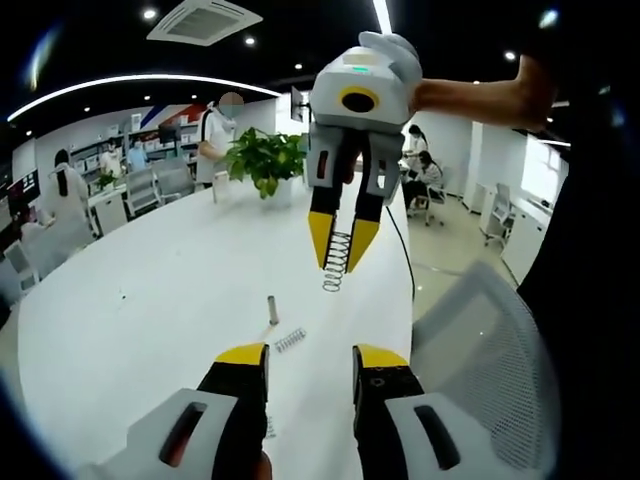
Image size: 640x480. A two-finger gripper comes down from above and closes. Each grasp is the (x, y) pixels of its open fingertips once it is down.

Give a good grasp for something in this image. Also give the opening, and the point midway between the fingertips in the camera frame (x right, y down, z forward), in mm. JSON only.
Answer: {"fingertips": [[260, 313], [284, 308]], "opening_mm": 39, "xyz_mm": [-68, 98, 324]}

